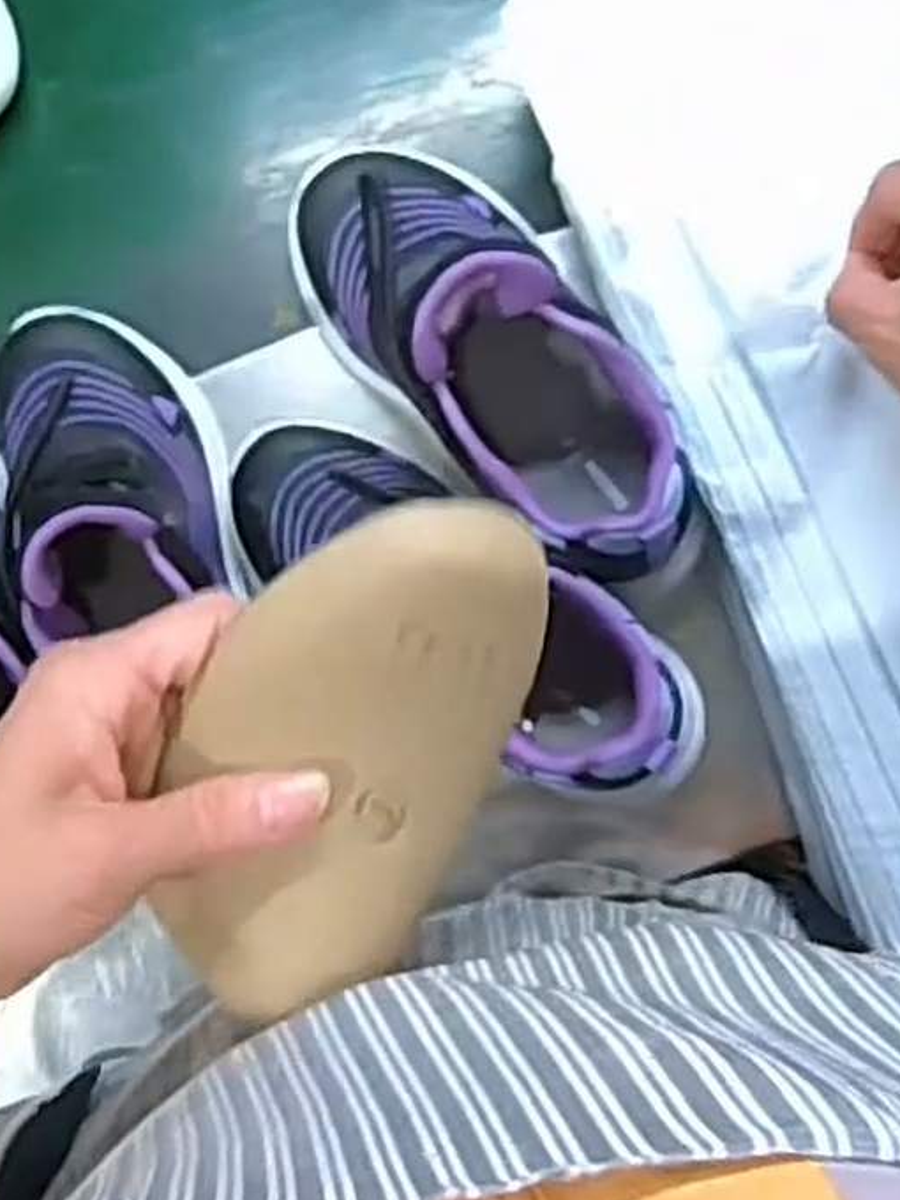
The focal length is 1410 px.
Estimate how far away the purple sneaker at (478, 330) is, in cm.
51.4
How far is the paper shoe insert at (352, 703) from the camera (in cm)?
36.0
